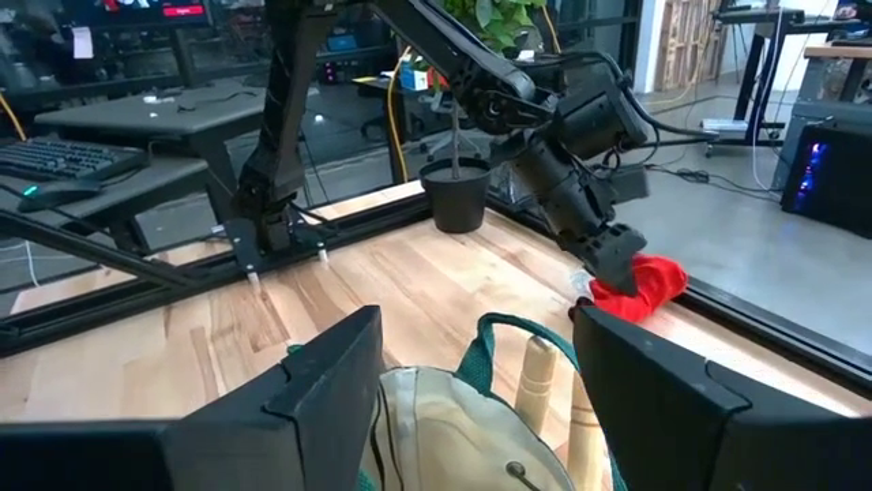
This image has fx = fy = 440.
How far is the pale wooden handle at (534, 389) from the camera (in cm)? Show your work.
True size ≈ 4.6 cm
Edges: (528, 424), (543, 341)
Size in pixels = √((543 - 528)² + (424 - 341)²) = 84 px
Depth = focal length × true size / size in pixels = 440 × 4.6 / 84 = 24.1 cm
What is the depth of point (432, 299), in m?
0.578
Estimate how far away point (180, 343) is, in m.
0.529
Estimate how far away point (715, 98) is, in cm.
450.2
